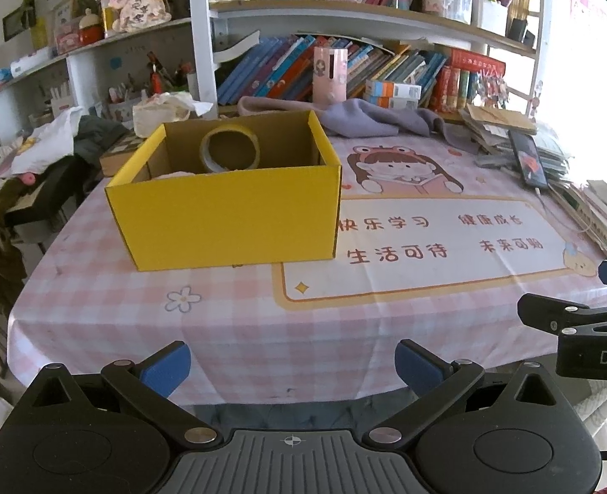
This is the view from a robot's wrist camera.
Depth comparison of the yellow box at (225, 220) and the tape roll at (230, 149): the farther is the tape roll.
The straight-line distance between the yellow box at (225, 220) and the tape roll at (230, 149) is 0.21 m.
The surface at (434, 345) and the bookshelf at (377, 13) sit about 0.77 m from each other.
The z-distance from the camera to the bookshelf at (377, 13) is 0.63 m.
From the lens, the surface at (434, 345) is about 0.33 m away.
